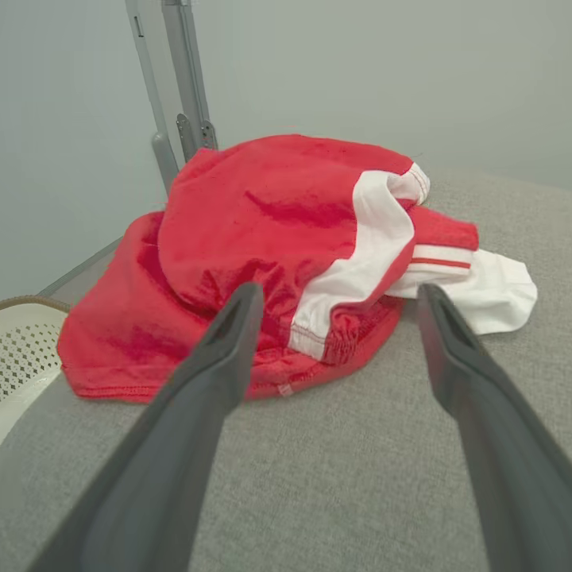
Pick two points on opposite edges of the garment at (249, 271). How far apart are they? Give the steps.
Real span ≈ 25.7 cm
Edge pixels: (64, 325), (442, 215)
Span in pixels = sqrt((442 - 64)^2 + (325 - 215)^2) = 394 px
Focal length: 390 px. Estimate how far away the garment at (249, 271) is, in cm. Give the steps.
Depth = focal length * real span / span in pixels = 390 * 25.7 / 394 = 25.4 cm
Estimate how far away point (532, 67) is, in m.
0.586
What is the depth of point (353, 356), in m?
0.215
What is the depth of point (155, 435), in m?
0.066
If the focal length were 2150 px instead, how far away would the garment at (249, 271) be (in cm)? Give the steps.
Depth = focal length * real span / span in pixels = 2150 * 25.7 / 394 = 140.2 cm
